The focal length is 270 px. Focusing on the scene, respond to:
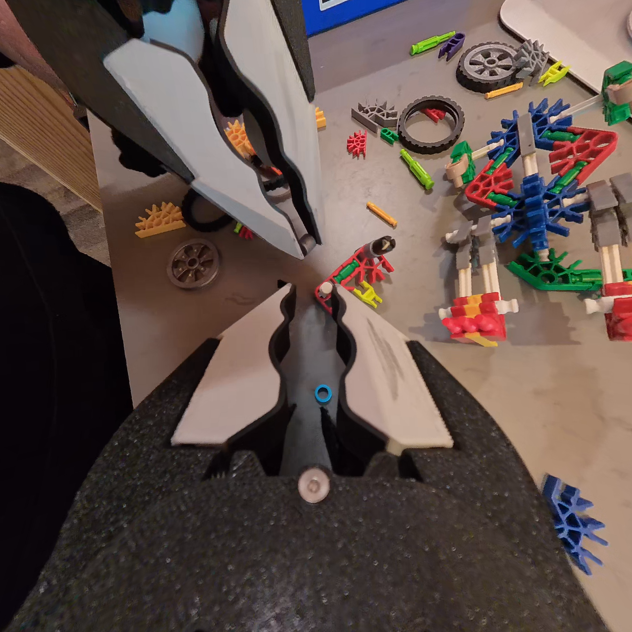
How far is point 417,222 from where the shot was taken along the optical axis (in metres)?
0.178

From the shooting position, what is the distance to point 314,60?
0.782 ft

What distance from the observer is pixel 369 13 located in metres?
0.245

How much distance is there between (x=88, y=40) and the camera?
8.3cm

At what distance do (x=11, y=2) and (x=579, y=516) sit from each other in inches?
10.92

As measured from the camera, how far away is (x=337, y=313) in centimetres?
12.7

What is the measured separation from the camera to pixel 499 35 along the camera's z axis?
0.215 m

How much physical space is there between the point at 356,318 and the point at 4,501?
0.538ft

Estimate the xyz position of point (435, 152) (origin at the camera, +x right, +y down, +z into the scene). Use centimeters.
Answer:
(8.6, -11.7, 19.1)

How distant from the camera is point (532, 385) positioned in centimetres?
14.0

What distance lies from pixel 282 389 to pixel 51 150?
0.814 meters

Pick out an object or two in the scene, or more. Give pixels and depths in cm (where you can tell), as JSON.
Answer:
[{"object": "brown wheel hub", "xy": [193, 263], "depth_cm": 19.1}, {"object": "black tyre", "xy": [431, 124], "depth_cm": 19.9}, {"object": "blue connector", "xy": [571, 519], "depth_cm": 11.8}, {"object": "yellow clip", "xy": [367, 293]}, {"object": "orange connector", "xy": [159, 219], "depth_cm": 20.1}]

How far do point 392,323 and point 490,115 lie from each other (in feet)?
0.575

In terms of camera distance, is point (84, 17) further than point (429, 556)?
Yes

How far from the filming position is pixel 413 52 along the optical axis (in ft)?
0.721

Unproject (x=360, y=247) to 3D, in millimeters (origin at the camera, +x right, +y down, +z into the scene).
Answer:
(30, -46, 178)

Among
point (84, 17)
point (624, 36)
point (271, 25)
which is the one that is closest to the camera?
point (84, 17)

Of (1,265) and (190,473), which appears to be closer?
(190,473)
